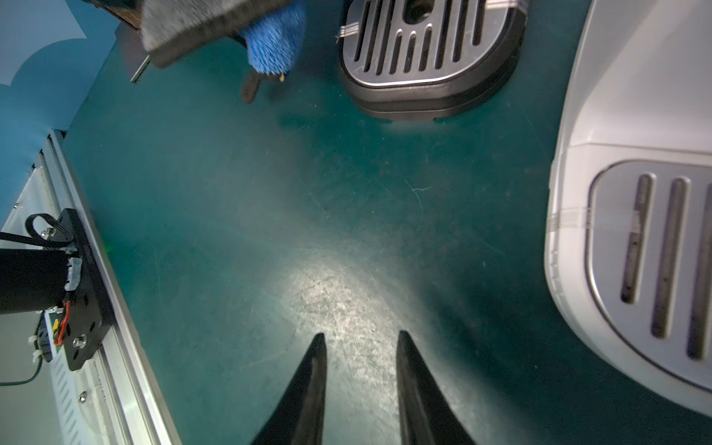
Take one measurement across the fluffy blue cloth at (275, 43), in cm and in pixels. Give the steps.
Real size ≈ 3.9 cm
Opposite edges: (248, 58), (305, 28)
Apparent size = √((305 - 248)² + (58 - 28)²) = 64 px
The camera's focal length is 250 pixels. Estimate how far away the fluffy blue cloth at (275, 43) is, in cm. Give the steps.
Distance from the camera = focal length × real size / apparent size = 250 × 3.9 / 64 = 15.2 cm
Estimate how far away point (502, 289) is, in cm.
13.0
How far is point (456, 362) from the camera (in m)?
0.132
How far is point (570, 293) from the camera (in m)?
0.106
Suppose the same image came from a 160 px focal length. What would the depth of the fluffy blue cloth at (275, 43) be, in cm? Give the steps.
Distance from the camera = focal length × real size / apparent size = 160 × 3.9 / 64 = 9.8 cm
